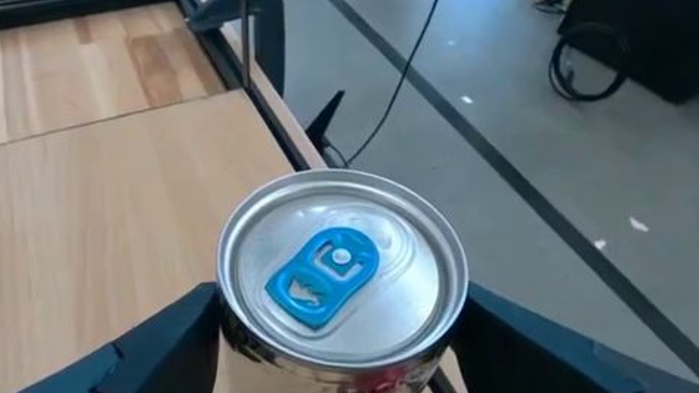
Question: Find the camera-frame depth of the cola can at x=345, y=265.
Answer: It's 10.0 cm away.

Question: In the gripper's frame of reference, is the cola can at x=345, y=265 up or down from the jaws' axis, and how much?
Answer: Approximately 1.2 cm up.

